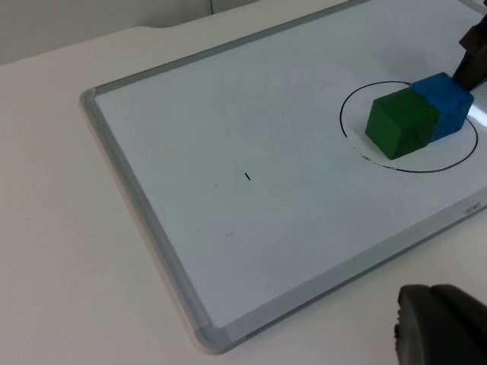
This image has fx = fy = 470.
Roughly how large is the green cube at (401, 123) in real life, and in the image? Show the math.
Real span ≈ 7.6 cm
Endpoints: (377, 99), (424, 146)
Span in pixels = √((424 − 377)² + (146 − 99)²) = 66 px
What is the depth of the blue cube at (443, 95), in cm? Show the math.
Real span ≈ 6.7 cm
Endpoints: (436, 75), (457, 130)
Span in pixels = √((457 − 436)² + (130 − 75)²) = 59 px
Distance from the camera = focal length × real span / span in pixels = 470 × 6.7 / 59 = 53.4 cm
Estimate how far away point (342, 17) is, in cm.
70.9
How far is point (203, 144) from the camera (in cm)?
54.6
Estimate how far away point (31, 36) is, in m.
0.664
